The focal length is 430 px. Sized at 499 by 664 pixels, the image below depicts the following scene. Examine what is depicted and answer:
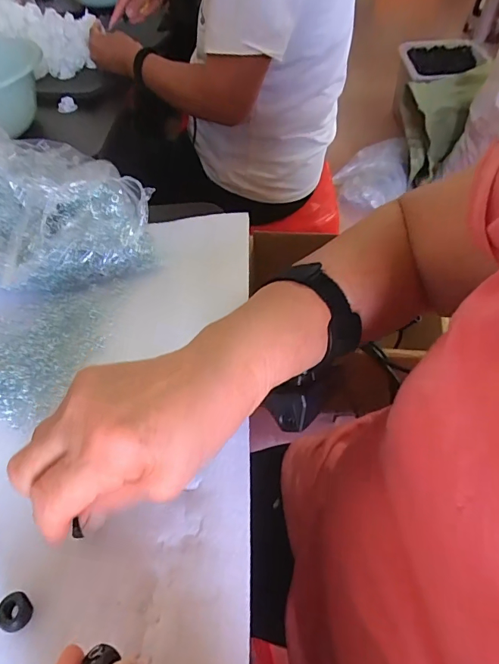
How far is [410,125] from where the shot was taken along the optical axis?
5.923 ft

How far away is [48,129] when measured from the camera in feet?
2.307

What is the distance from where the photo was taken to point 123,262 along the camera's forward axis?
38.8cm

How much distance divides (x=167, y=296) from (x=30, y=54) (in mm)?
517

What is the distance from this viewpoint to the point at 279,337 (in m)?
0.254

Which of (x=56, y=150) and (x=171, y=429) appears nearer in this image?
(x=171, y=429)

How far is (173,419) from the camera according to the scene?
0.657 ft

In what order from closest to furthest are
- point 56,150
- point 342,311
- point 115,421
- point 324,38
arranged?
point 115,421 → point 342,311 → point 56,150 → point 324,38

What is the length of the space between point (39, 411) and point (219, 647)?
0.619 feet

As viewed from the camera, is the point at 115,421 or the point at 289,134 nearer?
the point at 115,421

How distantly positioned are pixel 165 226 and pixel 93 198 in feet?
0.272

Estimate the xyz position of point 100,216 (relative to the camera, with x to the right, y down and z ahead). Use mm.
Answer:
(-136, -104, 372)

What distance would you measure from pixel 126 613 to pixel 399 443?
0.596 feet

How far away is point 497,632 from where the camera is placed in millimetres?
191

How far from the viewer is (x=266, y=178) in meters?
0.835

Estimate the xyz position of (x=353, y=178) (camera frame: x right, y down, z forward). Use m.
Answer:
(0.403, -0.626, 1.818)

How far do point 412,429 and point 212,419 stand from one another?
0.379ft

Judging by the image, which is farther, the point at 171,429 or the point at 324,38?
the point at 324,38

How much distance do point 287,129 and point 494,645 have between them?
2.491 feet

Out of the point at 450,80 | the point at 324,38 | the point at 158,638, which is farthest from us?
the point at 450,80

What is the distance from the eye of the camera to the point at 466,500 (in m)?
0.211

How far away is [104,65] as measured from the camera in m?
0.742

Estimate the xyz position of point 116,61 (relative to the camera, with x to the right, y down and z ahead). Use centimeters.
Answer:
(-23.7, -47.2, 72.6)
